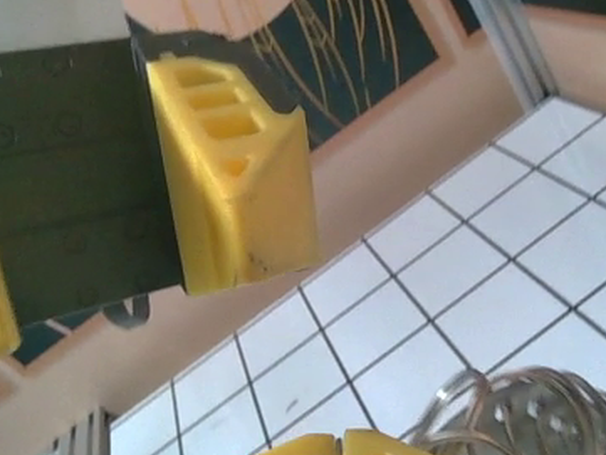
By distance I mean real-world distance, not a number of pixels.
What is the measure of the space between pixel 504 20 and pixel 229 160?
2.556 ft

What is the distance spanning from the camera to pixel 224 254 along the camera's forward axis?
0.122 m

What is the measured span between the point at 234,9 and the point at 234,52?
63.3 centimetres

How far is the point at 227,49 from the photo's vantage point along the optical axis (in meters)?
0.161

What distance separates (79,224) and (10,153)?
0.024m

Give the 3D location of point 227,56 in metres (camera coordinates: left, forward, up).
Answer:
(0.018, 0.158, 0.041)

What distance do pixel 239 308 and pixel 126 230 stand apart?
710 mm

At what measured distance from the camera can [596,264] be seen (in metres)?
0.580

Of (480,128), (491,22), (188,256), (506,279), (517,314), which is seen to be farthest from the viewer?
(480,128)

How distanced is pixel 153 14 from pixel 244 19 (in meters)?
0.101

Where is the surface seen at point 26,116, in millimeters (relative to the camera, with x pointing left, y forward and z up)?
(66, 160, 27)

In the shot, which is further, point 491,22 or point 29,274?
point 491,22

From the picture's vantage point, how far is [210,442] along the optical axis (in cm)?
70.8

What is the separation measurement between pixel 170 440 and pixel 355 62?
49.4 cm

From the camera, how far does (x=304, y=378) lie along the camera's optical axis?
69.6 cm

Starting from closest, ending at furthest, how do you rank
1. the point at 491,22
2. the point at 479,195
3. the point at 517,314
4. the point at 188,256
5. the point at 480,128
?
the point at 188,256 < the point at 517,314 < the point at 479,195 < the point at 491,22 < the point at 480,128

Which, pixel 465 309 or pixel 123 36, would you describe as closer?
pixel 123 36

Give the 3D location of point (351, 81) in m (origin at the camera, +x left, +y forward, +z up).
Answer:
(-0.060, 0.817, 0.180)

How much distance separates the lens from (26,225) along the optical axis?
0.547 ft

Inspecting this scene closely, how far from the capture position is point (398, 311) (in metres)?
0.690

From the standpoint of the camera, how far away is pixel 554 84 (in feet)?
2.792

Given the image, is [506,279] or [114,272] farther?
[506,279]

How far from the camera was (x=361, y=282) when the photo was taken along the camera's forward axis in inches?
30.12
